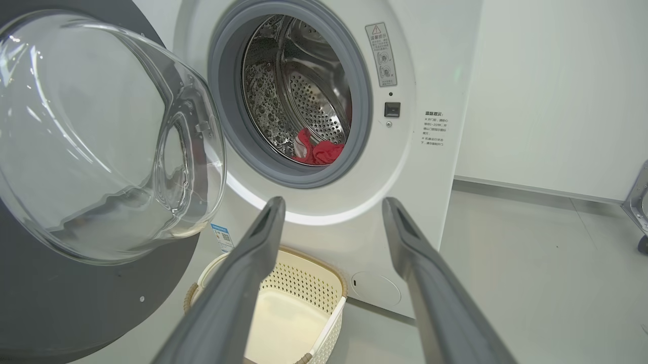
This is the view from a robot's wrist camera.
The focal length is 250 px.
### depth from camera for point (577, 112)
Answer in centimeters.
66.9

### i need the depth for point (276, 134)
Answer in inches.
22.1

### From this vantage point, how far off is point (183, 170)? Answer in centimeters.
30.9

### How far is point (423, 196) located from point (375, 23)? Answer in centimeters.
23.3

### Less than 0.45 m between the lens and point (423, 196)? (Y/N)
Y

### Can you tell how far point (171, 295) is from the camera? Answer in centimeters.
63.3

